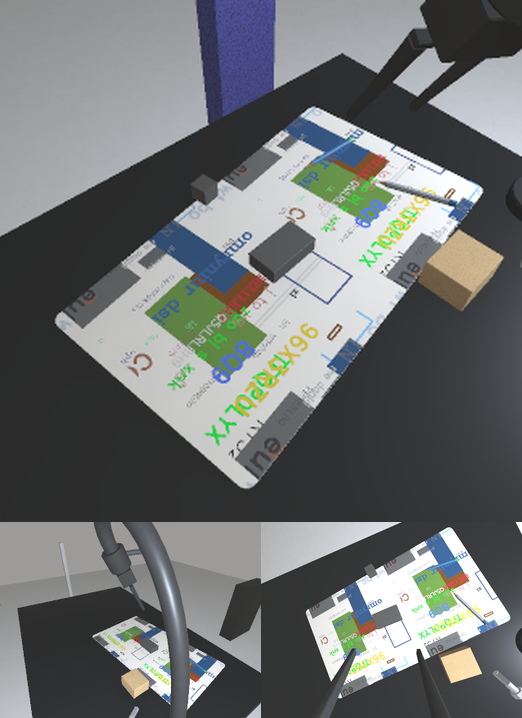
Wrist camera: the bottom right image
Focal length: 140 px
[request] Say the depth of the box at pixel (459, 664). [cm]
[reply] 33.6 cm
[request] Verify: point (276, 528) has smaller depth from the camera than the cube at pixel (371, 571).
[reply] no
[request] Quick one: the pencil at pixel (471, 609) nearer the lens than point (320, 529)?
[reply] yes
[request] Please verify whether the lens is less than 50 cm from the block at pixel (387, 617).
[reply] yes
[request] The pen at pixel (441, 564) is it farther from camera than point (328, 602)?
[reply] no
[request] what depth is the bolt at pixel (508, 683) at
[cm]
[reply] 33.4 cm
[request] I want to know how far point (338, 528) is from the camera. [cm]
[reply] 157.1 cm
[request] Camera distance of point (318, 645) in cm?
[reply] 46.5 cm
